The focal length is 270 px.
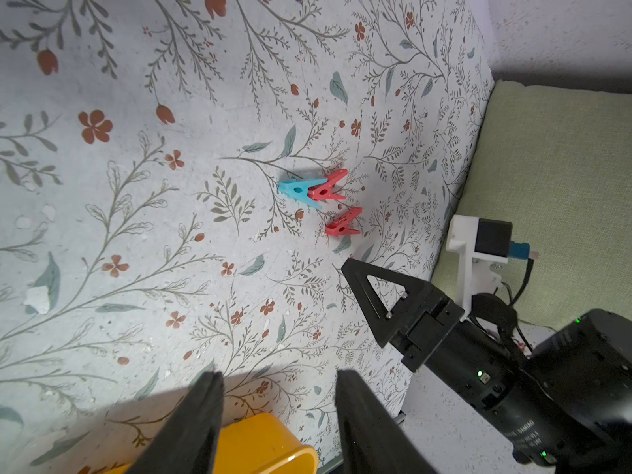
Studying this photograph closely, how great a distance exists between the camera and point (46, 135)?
121 millimetres

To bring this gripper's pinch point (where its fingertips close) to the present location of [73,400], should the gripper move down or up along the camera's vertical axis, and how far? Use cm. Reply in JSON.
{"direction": "down", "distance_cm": 5.3}

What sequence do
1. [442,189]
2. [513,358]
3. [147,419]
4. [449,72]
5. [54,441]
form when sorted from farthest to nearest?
[442,189]
[449,72]
[513,358]
[147,419]
[54,441]

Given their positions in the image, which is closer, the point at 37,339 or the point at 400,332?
the point at 37,339

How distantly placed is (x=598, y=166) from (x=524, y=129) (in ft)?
0.36

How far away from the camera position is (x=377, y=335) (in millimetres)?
246

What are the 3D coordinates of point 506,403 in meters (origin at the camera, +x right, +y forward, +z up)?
(0.144, 0.222, -0.119)

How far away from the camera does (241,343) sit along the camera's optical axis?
255mm

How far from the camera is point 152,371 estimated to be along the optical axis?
19.5 cm

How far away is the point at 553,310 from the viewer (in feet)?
1.62

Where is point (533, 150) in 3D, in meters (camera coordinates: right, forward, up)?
(0.361, 0.490, 0.137)

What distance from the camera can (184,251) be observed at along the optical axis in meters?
0.19

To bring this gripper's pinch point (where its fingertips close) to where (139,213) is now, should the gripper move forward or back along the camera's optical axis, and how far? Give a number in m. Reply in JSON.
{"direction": "forward", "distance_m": 0.066}

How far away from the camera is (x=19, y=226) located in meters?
0.12

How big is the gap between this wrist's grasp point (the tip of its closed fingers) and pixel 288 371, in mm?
249

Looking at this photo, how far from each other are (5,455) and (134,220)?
15.4 centimetres

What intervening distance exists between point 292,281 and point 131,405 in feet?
0.55

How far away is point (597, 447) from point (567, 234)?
14.46 inches

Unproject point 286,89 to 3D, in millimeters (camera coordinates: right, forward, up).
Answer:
(-25, 218, 115)

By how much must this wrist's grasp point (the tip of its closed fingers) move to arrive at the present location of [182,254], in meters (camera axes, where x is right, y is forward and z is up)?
(-0.089, 0.094, 0.038)

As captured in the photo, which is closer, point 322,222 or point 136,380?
point 136,380

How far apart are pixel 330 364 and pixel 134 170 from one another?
341 millimetres

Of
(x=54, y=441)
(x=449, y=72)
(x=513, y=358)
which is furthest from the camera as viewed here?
(x=449, y=72)

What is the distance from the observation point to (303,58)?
0.728 feet

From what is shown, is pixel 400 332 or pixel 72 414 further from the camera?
pixel 400 332

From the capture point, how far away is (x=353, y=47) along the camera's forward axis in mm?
259

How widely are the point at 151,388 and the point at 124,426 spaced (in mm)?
31
